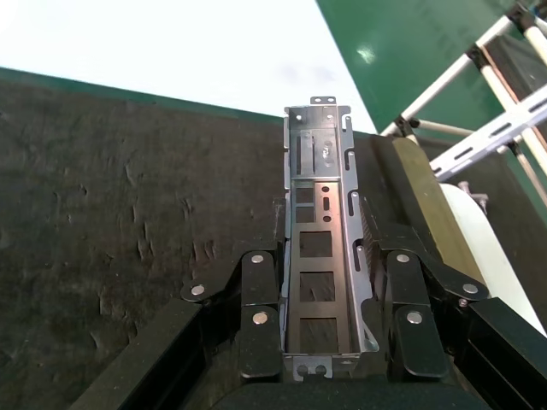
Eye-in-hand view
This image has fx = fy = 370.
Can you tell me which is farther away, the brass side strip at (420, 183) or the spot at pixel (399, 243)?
brass side strip at (420, 183)
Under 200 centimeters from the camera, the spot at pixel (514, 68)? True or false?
true
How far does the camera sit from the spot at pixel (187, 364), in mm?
96
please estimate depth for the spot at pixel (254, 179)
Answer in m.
0.238
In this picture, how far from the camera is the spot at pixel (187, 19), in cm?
46.0
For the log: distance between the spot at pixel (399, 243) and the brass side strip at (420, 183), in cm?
21.4
